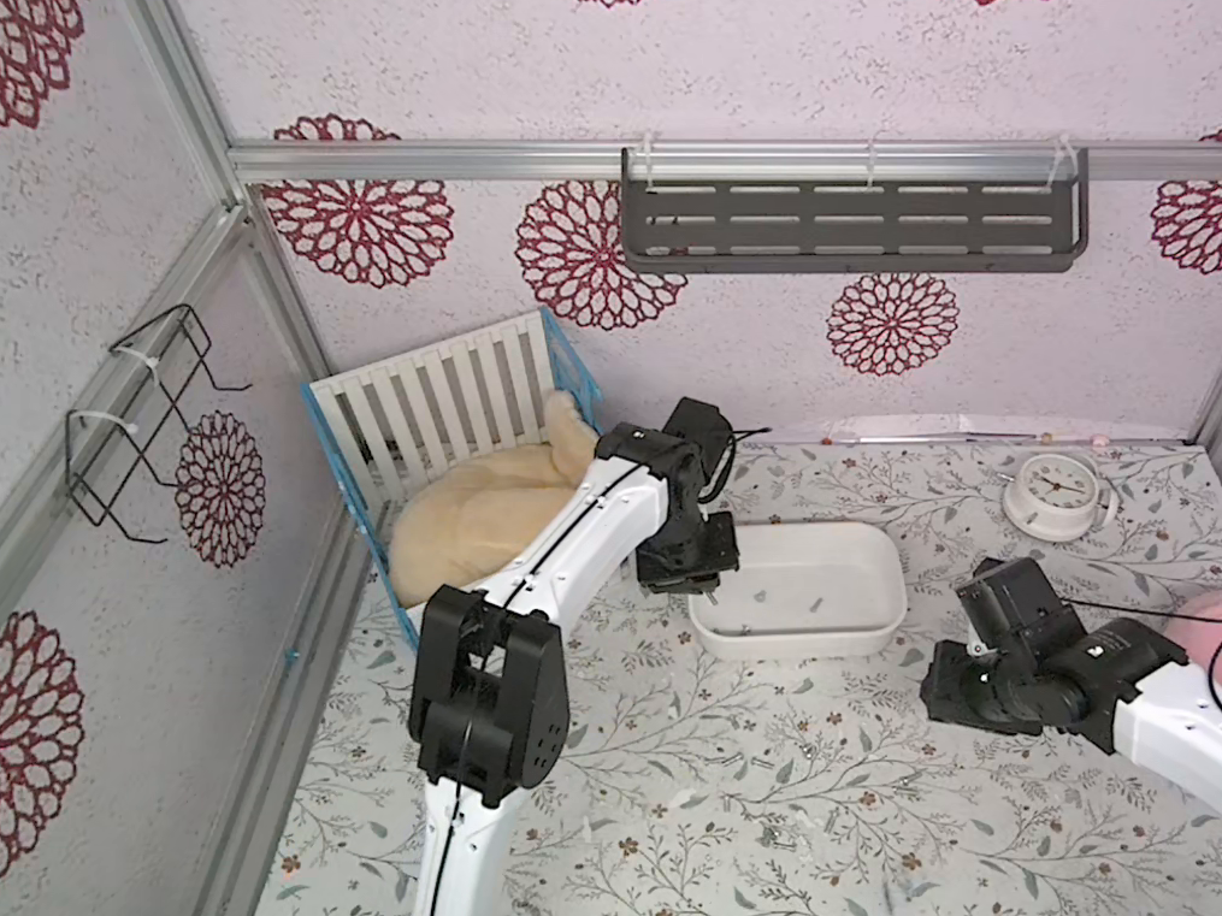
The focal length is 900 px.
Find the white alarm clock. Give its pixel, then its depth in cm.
(1054, 495), 112.9 cm
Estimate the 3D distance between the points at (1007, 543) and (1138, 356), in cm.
30.9
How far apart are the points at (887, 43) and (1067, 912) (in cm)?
85.7
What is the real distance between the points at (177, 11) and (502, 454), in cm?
56.3
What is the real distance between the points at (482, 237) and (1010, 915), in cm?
91.7
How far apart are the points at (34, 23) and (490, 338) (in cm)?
47.3
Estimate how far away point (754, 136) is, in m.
0.95
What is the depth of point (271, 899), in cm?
85.8
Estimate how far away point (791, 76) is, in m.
0.91
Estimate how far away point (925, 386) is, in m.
1.24
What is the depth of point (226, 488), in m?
0.98
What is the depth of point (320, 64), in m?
0.89
